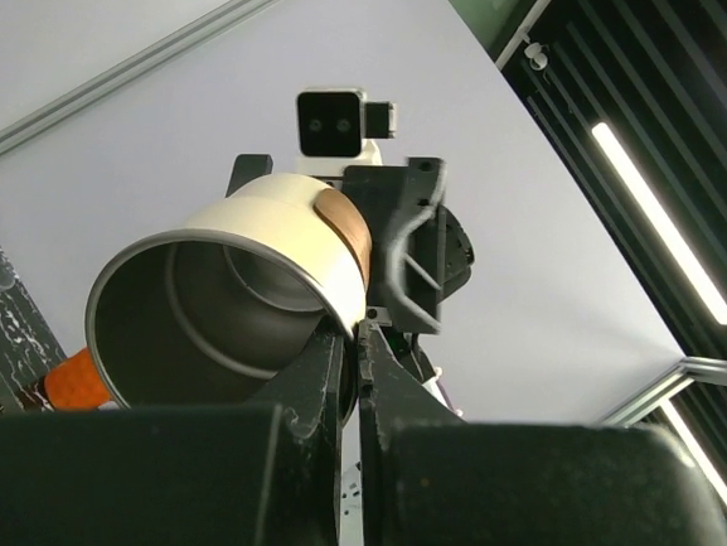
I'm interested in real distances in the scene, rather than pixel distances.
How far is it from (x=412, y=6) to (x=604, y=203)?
276.3 centimetres

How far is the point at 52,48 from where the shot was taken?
77.2 centimetres

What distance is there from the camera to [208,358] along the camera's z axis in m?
0.179

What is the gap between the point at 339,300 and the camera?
0.449ft

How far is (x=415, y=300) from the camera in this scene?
0.248 meters

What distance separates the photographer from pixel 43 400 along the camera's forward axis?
684mm

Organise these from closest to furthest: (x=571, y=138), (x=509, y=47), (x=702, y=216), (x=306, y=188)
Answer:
(x=306, y=188) → (x=702, y=216) → (x=509, y=47) → (x=571, y=138)

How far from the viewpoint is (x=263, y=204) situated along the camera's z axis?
14.9 centimetres

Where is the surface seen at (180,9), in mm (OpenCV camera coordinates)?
(-327, -471, 863)

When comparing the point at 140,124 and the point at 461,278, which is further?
the point at 140,124

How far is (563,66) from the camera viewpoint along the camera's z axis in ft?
10.330

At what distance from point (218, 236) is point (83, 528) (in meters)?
0.104

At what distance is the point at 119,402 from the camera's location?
0.504 feet

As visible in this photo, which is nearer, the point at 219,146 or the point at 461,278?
the point at 461,278

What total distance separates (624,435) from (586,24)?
3.513 meters

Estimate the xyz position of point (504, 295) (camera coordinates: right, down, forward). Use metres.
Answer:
(0.261, 0.042, 0.913)

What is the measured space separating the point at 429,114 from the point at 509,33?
2512 mm

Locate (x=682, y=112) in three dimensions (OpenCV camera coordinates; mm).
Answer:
(1740, -874, 2663)

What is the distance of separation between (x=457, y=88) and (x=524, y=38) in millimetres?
2544

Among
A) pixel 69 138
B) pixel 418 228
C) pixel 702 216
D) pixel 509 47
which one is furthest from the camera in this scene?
pixel 509 47

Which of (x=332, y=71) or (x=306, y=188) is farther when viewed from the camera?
(x=332, y=71)

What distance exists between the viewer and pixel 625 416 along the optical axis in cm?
89.6

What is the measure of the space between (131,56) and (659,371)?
3.760ft
